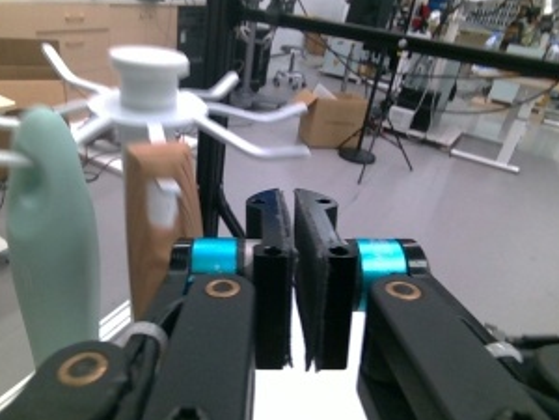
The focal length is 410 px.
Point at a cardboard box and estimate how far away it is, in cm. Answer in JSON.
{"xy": [330, 122], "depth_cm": 299.0}
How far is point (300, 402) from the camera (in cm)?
50.8
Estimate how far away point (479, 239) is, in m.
2.162
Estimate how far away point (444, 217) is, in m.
2.340
